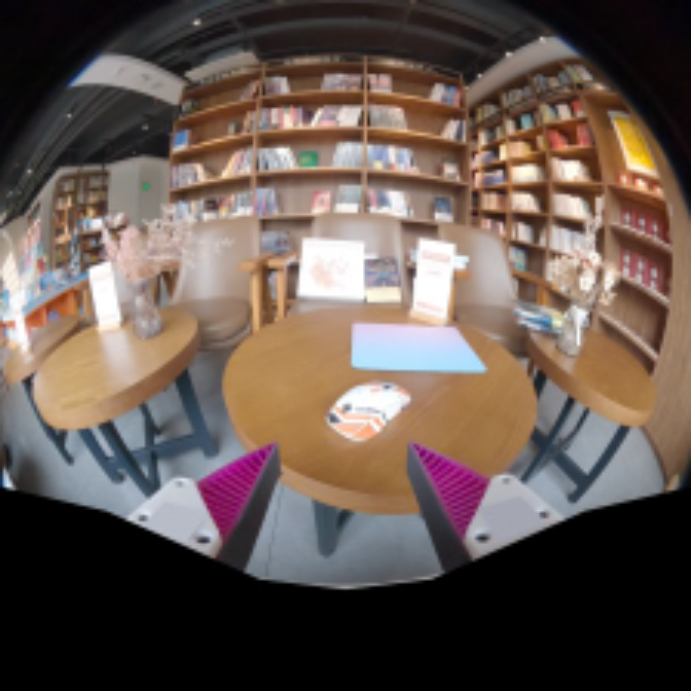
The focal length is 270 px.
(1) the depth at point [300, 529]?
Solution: Roughly 62 cm from the viewpoint.
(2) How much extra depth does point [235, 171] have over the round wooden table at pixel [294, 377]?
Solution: Approximately 126 cm.
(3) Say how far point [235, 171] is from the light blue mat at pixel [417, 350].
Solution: Around 209 cm.
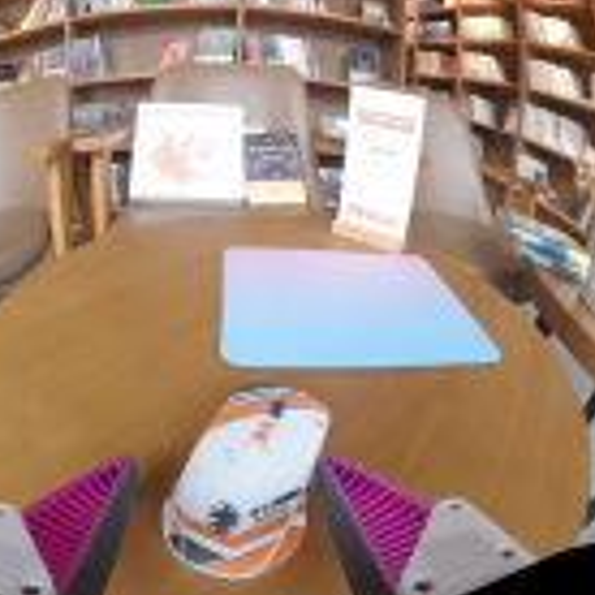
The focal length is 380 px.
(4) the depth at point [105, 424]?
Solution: Roughly 21 cm from the viewpoint.
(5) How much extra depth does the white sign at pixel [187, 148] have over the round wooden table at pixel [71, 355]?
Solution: Approximately 65 cm.
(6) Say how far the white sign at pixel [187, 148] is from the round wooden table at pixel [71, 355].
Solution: Around 79 cm.
